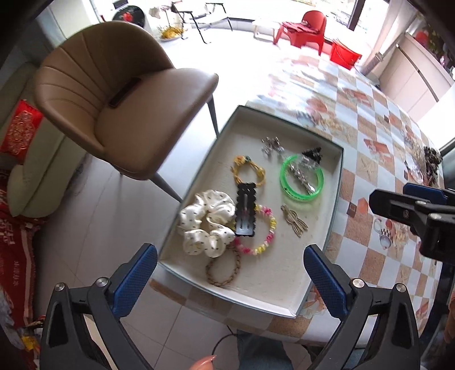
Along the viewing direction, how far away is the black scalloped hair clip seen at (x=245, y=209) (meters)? 0.25 m
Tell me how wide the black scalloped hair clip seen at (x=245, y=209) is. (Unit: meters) 0.03 m
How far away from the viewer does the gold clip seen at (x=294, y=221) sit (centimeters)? 26 cm
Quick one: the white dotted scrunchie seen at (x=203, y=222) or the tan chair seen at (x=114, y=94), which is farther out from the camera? The tan chair
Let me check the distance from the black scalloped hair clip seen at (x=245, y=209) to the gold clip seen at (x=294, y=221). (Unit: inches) 3 in
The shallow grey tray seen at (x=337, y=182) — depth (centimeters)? 25 cm
